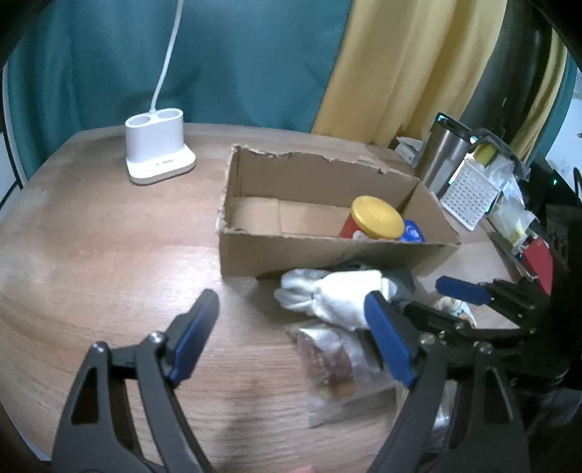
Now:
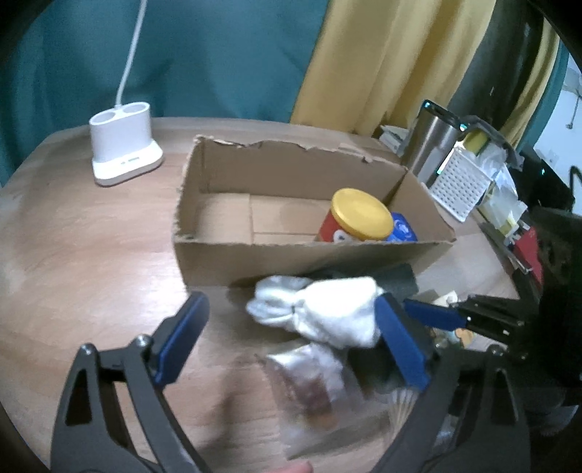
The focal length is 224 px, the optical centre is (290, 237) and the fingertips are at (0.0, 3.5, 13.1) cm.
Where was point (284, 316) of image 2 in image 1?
[305, 302]
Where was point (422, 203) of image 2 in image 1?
[431, 211]
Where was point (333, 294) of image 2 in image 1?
[345, 283]
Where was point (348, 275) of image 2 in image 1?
[364, 268]
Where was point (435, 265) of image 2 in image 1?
[442, 268]
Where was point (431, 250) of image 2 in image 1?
[437, 252]
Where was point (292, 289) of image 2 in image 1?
[312, 279]
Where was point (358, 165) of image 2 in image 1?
[375, 175]
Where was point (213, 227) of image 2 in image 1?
[246, 226]
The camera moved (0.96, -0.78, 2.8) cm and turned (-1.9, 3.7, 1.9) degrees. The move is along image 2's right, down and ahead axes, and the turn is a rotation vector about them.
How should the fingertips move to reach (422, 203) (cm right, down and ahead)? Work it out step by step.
Same point in image 1: (431, 211)
Lens distortion: too large to triangulate
Depth: about 23.5 cm
Right of the camera: about 16.0 cm
Down from the camera: about -4.1 cm
Offset = (right, down, depth) - fingertips = (16.0, -4.1, 23.5) - (0.0, 3.5, 13.1) = (16.0, -7.6, 10.4) cm
If I closed now, would that point be between the fingertips? no
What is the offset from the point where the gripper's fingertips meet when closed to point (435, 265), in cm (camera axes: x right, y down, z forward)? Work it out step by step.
Same point in image 1: (442, 268)
Lens distortion: too large to triangulate
Depth: about 25.1 cm
Right of the camera: about 19.2 cm
Down from the camera: about 3.8 cm
Offset = (right, down, depth) - fingertips = (19.2, 3.8, 25.1) - (0.0, 3.5, 13.1) = (19.2, 0.3, 12.0) cm
If I closed now, would that point be between the fingertips? no
